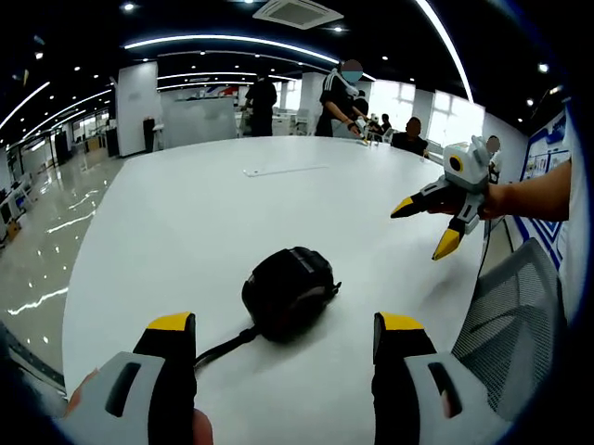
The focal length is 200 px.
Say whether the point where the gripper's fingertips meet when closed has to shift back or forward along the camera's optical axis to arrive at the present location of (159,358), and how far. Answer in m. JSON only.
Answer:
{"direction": "back", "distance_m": 0.063}

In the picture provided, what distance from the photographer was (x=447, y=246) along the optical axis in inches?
7.73

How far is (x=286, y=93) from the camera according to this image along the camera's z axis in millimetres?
5573

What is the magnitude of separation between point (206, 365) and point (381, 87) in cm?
708.1

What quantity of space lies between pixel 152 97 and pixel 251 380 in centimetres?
489.3

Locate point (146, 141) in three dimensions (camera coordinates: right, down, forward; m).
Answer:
(-3.121, -1.786, 3.019)

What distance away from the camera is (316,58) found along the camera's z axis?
3.927m

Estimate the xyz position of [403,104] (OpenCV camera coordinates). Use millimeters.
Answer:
(3322, -3671, 4427)

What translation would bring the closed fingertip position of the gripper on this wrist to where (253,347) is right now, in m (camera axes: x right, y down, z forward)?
(-0.043, 0.063, 0.051)

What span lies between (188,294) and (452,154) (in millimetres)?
398

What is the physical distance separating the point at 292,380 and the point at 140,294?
21.0 centimetres

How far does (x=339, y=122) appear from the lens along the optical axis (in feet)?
4.637

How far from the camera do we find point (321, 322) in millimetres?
200

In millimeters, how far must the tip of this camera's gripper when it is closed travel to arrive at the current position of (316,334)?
94

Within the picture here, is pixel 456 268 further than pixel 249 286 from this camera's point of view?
Yes

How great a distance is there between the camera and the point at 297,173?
0.586 m

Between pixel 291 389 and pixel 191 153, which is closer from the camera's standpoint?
pixel 291 389

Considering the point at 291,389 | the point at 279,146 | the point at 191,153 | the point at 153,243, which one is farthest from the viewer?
the point at 279,146

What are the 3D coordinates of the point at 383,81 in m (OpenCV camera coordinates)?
(2.894, -4.631, 4.539)

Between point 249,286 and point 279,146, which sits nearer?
point 249,286

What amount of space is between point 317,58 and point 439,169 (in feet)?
16.181

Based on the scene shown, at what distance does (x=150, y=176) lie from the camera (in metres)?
0.503

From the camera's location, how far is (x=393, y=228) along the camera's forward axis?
1.255 ft

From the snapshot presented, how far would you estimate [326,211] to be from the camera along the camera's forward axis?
0.406m

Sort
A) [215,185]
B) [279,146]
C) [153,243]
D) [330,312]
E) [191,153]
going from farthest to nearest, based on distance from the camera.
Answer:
1. [279,146]
2. [191,153]
3. [215,185]
4. [153,243]
5. [330,312]

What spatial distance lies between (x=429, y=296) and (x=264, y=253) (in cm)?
26.2

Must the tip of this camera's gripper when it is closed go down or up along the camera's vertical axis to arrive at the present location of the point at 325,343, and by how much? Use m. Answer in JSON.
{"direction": "down", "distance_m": 0.065}
